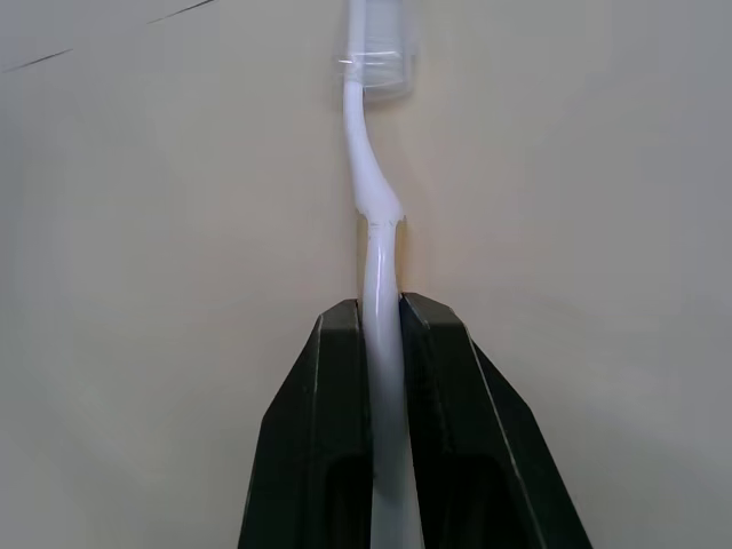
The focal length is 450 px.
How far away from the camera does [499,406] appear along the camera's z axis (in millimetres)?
63

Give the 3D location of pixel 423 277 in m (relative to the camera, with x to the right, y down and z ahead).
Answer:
(0.015, 0.001, 0.108)

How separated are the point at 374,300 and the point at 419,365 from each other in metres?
0.02

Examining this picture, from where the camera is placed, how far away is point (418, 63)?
0.392 feet

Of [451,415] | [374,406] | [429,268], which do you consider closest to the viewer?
[451,415]

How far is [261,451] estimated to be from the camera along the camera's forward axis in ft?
0.20

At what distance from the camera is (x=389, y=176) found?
0.12 metres

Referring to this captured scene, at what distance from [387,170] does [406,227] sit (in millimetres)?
18

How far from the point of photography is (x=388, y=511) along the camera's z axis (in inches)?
3.07

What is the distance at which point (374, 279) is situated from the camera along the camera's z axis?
0.09 m

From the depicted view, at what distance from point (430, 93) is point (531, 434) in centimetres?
9.0

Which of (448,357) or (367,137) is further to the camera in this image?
(367,137)

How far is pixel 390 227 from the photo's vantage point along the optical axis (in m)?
0.10

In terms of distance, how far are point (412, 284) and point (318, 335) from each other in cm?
4.0

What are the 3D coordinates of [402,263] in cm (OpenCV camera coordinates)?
(1.0, -0.2, 10.4)

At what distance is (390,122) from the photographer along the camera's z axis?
0.12 meters

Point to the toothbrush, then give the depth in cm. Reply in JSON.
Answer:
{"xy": [378, 245], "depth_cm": 9.4}

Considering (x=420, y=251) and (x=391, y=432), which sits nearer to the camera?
(x=391, y=432)
